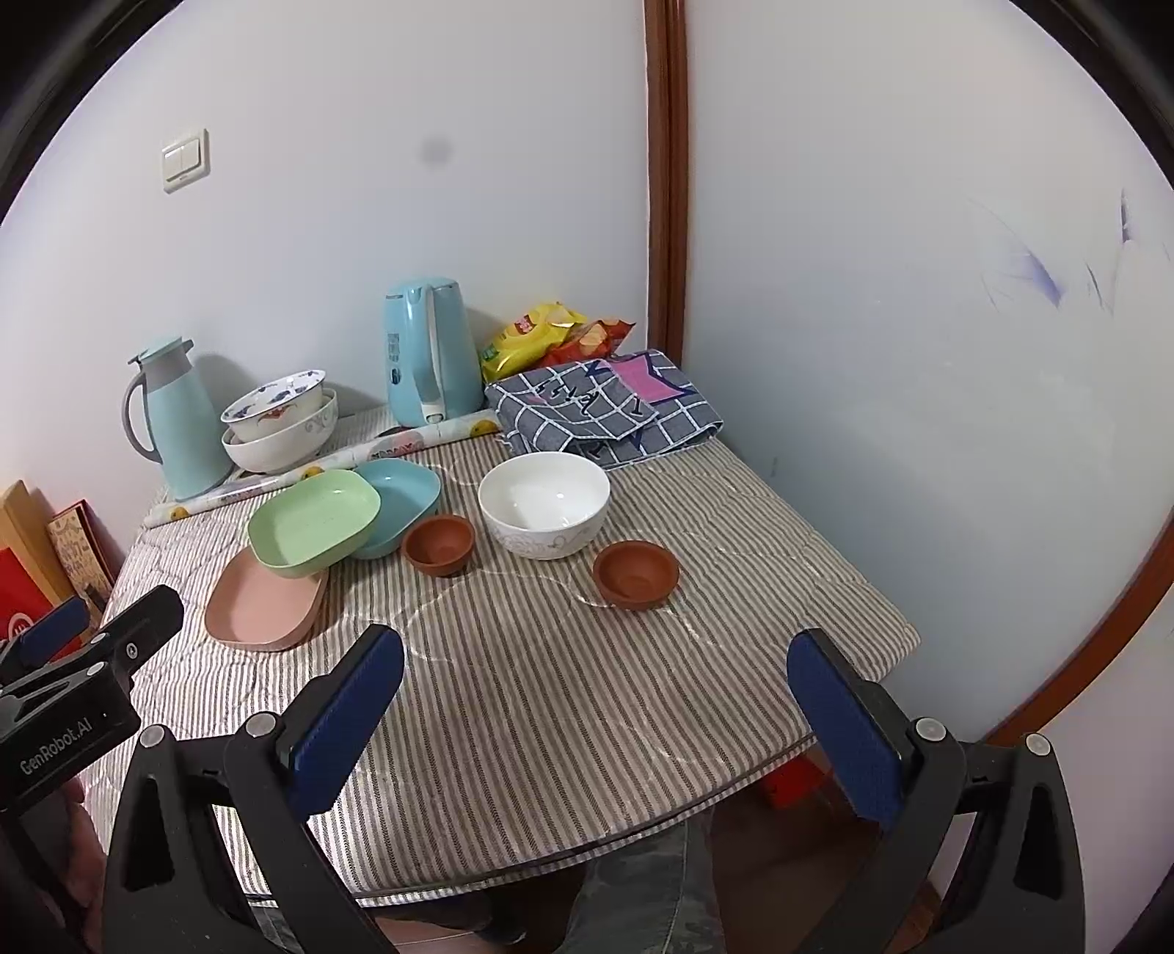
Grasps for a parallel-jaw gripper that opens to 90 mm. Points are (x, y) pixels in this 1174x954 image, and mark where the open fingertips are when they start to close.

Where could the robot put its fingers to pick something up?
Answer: [[589, 606], [685, 580]]

